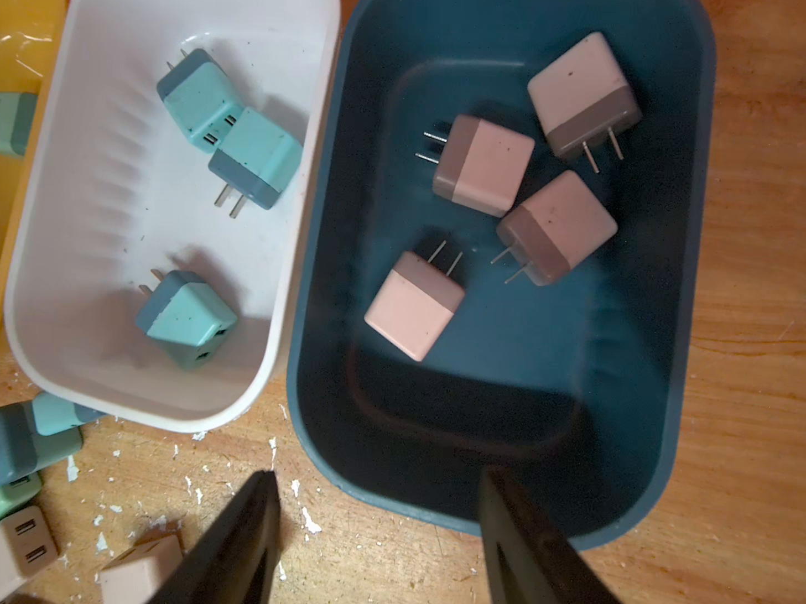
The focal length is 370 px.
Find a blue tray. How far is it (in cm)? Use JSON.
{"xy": [546, 388], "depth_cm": 21.4}
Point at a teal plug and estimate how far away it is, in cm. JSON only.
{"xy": [185, 316], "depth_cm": 22.7}
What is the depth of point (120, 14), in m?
0.23
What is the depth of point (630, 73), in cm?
20.0
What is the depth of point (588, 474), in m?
0.18
